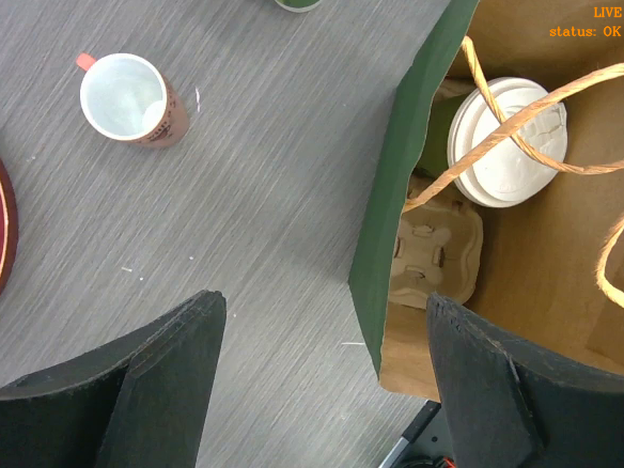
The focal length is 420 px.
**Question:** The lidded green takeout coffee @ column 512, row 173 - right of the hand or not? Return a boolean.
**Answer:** true

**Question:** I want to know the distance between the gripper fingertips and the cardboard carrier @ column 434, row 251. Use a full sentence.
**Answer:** The distance separating the cardboard carrier @ column 434, row 251 from the fingertips is 28.3 cm.

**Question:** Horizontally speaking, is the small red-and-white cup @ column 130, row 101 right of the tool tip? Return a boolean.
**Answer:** false

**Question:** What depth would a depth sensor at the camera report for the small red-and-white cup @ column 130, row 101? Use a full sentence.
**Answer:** From where the picture was taken, the small red-and-white cup @ column 130, row 101 is about 38.2 cm away.

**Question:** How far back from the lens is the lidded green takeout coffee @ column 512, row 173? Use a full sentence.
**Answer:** From where the picture was taken, the lidded green takeout coffee @ column 512, row 173 is about 28.9 cm away.

